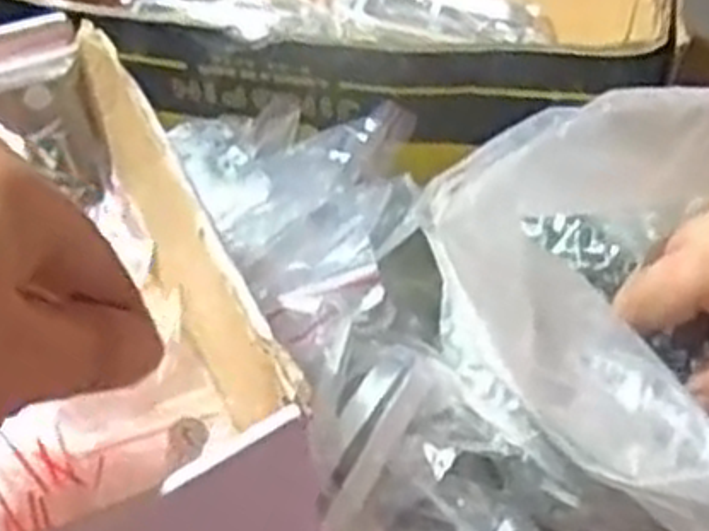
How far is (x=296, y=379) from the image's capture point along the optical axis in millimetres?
277

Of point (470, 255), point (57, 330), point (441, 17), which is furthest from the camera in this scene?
point (441, 17)

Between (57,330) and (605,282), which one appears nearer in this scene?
(57,330)

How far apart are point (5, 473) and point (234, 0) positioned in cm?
40.3

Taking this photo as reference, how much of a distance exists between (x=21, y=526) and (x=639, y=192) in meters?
0.25

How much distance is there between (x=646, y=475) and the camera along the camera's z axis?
0.36m

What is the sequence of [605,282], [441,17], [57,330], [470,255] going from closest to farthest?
[57,330]
[470,255]
[605,282]
[441,17]

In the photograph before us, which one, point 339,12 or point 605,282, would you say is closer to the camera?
point 605,282

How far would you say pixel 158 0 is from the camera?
2.116 feet

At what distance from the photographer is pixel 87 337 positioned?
0.26m

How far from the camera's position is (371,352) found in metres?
0.45

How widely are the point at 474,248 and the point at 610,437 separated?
72mm

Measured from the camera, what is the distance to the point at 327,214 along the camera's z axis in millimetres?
477

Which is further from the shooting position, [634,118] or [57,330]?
[634,118]

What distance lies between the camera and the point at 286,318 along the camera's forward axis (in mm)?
397

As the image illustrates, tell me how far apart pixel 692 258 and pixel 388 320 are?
152 millimetres

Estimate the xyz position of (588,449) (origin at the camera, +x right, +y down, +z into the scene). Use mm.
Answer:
(71, 56, 361)

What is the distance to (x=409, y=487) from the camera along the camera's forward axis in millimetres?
420

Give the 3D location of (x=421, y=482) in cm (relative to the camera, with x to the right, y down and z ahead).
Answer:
(2.4, 7.7, 42.3)

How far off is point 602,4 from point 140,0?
0.863 ft

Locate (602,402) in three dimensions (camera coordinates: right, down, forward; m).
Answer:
(0.078, 0.043, 0.373)

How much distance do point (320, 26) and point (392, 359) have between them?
0.25m

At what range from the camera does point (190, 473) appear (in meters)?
0.25
